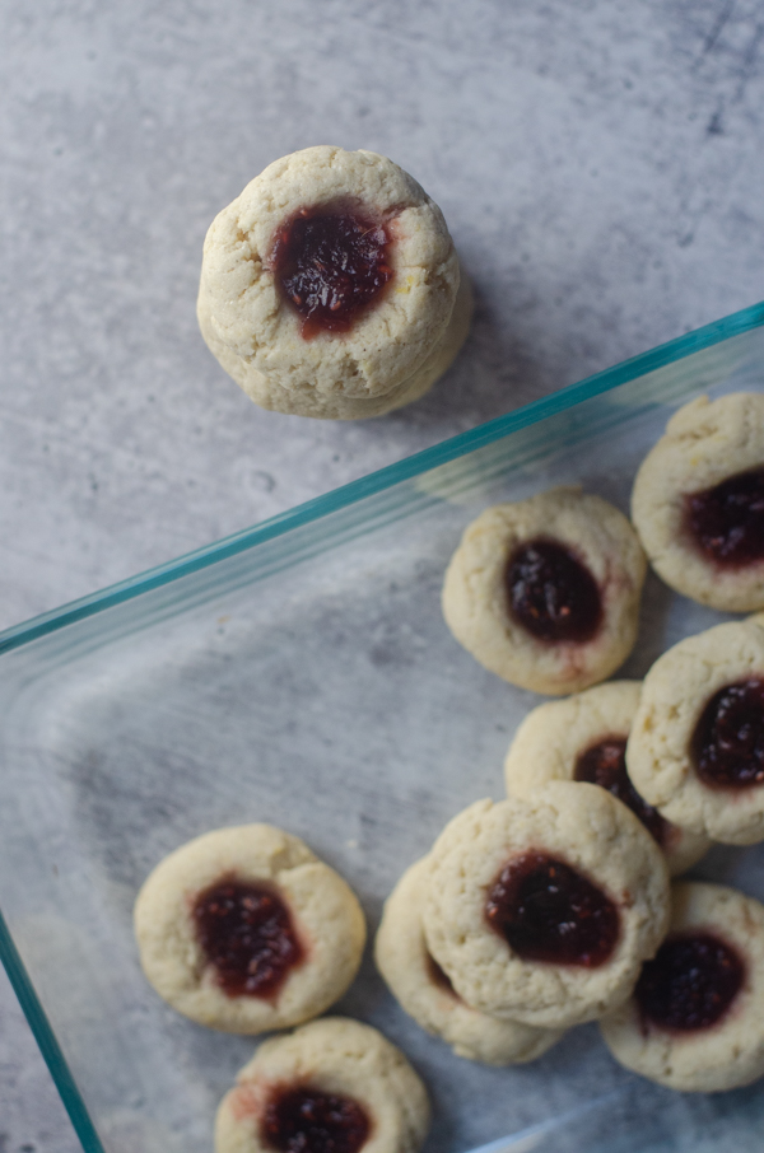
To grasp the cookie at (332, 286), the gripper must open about 0.051 m.
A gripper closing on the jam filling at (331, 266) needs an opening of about 0.023 m.
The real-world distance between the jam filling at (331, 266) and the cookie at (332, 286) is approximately 0.004 m.
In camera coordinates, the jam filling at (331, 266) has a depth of 0.229 m.
